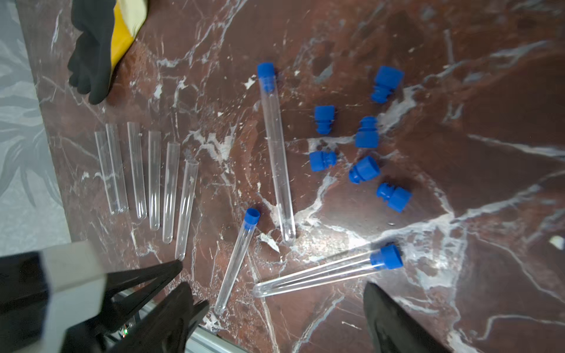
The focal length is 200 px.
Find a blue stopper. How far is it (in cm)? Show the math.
Position in the image: (365, 171)
Endpoints: (349, 177), (376, 164)
Size in the image = √((376 − 349)² + (177 − 164)²) = 30 px
Real size ≈ 2.2 cm
Depth = focal length × real size ÷ size in the image = 200 × 2.2 ÷ 30 = 14.7 cm
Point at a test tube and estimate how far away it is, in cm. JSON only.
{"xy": [265, 69], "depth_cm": 17.6}
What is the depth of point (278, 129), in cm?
19.2
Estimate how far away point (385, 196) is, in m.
0.15
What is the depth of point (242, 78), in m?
0.20
